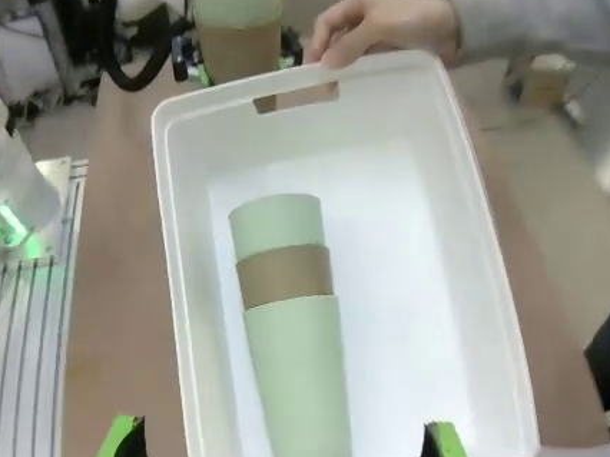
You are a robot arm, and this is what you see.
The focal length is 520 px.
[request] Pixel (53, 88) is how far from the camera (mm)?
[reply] 2291 mm
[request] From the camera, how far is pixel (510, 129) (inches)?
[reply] 86.1 in
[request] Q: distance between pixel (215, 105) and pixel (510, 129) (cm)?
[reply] 207.1 cm
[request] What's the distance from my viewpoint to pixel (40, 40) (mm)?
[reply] 2096 mm
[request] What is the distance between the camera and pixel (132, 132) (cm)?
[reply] 77.1 cm
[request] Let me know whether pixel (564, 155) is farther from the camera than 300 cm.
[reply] No
